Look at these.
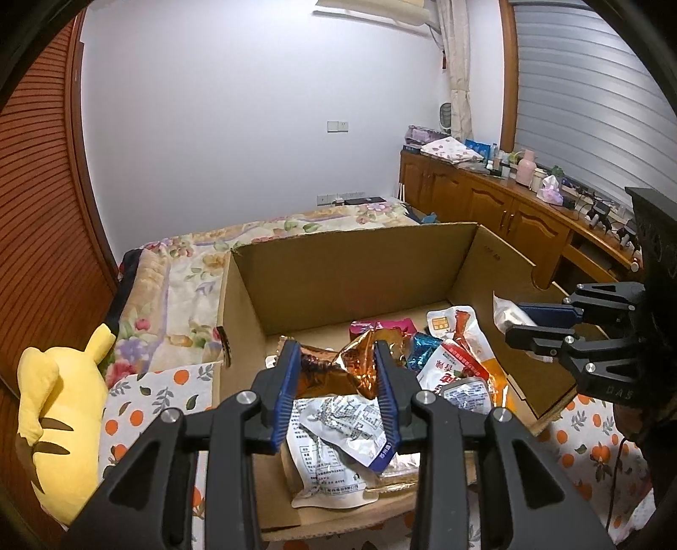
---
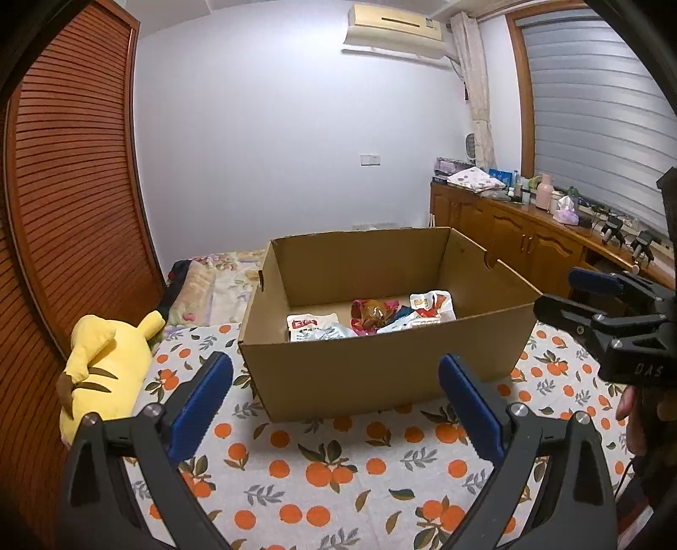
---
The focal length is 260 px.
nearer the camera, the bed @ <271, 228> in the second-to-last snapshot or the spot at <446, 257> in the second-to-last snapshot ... the spot at <446, 257> in the second-to-last snapshot
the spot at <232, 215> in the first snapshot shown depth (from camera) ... 71 inches
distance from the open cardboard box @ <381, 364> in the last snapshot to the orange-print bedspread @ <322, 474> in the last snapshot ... 5 inches
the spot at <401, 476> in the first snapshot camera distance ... 6 inches
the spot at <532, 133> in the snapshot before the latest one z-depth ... 47 inches
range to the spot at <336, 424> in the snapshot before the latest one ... 7 inches
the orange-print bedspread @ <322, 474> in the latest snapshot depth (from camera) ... 8 inches
